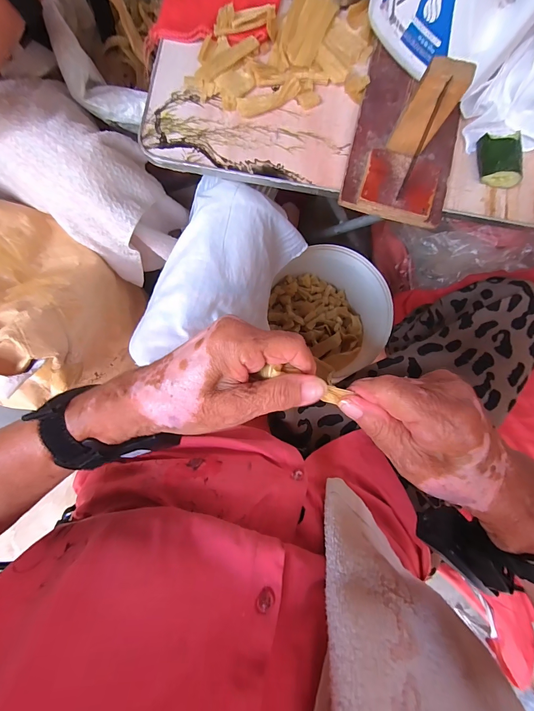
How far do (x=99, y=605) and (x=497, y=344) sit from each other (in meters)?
0.43

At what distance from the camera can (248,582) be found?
20.8cm

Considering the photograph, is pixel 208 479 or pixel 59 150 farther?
pixel 59 150

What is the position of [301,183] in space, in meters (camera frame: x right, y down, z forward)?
(0.042, -0.206, 0.378)

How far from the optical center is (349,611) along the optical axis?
0.633 feet

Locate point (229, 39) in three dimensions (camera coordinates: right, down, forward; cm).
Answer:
(-4.6, -38.3, 38.3)

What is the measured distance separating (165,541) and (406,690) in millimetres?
165

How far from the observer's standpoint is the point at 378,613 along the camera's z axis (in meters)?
0.20

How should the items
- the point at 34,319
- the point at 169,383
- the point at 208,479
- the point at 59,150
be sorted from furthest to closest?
the point at 59,150
the point at 34,319
the point at 208,479
the point at 169,383

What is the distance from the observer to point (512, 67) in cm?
35.7

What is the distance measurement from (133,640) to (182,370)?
0.495ft

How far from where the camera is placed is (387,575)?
0.23 meters

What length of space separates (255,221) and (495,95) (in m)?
0.33

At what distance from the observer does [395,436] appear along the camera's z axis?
0.619 ft

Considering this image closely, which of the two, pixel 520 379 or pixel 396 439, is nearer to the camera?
pixel 396 439

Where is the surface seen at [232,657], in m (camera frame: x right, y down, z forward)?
(-0.020, 0.174, 0.182)

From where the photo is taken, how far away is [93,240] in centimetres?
47.2

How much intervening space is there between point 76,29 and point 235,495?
0.71 m

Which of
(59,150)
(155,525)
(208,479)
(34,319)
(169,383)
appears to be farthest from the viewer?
(59,150)

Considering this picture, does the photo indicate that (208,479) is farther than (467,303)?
No

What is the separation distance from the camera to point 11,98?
16.81 inches

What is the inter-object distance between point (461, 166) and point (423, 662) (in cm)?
48.6

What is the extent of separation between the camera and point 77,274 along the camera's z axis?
0.44 meters
